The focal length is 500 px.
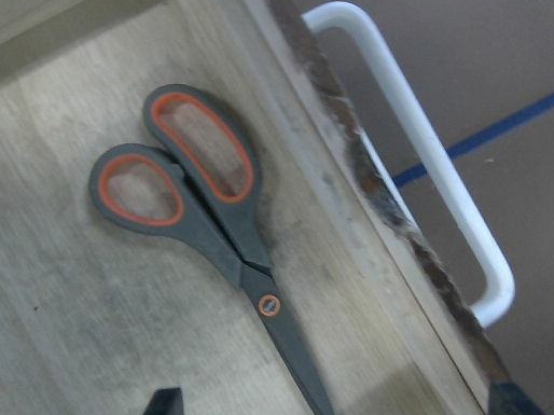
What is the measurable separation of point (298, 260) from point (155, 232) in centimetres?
7.2

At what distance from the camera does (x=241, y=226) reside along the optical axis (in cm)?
24.6

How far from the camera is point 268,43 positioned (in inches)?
8.15

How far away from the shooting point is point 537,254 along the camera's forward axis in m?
0.362

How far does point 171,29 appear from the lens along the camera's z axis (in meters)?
0.253

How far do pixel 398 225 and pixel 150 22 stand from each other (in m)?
0.159

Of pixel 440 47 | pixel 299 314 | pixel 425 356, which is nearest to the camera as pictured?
pixel 425 356

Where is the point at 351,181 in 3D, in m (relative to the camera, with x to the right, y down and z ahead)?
(0.032, -0.011, 0.211)

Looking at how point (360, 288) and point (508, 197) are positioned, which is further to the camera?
point (508, 197)

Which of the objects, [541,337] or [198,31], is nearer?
[198,31]

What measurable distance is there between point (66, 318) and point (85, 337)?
1.3 cm

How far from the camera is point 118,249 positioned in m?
0.250

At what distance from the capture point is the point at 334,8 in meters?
0.220

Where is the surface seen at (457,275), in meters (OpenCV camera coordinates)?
(0.133, 0.050, 0.364)

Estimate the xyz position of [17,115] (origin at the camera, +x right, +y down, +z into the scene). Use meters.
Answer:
(-0.125, -0.044, 0.247)

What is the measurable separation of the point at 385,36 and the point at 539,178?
0.153 metres

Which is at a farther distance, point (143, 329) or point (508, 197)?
point (508, 197)

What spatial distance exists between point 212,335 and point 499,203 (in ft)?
0.768

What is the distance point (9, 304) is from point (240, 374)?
11.8 centimetres

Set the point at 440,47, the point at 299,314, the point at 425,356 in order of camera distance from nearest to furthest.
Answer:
1. the point at 425,356
2. the point at 299,314
3. the point at 440,47

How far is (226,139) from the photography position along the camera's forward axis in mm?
257

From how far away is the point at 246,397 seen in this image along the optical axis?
0.830 ft

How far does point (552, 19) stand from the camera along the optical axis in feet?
1.166
